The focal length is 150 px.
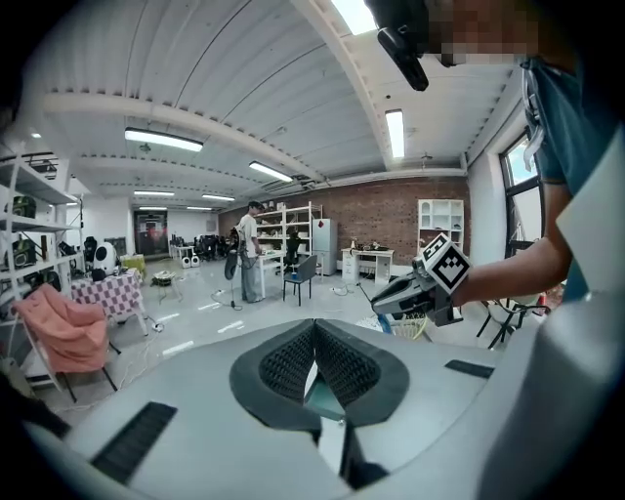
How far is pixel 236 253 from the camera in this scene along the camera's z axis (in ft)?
12.613

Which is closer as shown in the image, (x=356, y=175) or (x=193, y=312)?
(x=193, y=312)

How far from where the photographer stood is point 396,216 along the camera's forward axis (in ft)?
21.111

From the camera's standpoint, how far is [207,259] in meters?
10.430

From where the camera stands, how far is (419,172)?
527.5 cm

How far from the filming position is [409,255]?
20.775ft

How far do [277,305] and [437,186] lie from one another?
8.185 metres

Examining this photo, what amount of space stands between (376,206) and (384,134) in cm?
350.4

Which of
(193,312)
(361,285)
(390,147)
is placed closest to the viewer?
(193,312)

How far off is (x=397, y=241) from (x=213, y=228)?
1341.1 centimetres

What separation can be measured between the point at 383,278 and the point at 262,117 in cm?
750.7

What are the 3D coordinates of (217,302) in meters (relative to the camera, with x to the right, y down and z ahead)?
(-3.111, 1.670, 3.957)

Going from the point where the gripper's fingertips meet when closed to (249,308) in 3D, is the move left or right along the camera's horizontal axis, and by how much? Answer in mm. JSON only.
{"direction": "left", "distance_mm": 1939}

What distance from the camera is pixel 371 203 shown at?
273.19 inches

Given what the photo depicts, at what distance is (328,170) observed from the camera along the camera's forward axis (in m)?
7.065

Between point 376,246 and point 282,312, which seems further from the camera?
point 376,246

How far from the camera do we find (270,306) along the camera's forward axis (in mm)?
4067

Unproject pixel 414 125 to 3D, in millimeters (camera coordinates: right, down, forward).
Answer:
(3032, -3839, 3239)

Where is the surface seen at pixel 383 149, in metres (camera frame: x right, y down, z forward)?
(2.335, -3.486, 4.332)

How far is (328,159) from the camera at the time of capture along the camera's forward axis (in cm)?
592.9

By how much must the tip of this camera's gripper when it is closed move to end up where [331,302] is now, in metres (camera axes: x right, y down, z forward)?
(0.465, 1.637, 4.389)

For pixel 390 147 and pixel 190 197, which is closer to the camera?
pixel 390 147

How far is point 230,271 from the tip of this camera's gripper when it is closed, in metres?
4.592

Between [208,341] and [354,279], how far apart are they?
600.6 cm

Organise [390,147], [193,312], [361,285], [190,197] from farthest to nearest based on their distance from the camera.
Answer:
1. [190,197]
2. [361,285]
3. [390,147]
4. [193,312]

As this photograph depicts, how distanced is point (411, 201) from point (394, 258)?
2.837 m

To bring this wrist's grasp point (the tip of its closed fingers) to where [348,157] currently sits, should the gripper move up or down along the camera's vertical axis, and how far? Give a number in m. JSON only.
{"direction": "up", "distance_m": 4.013}
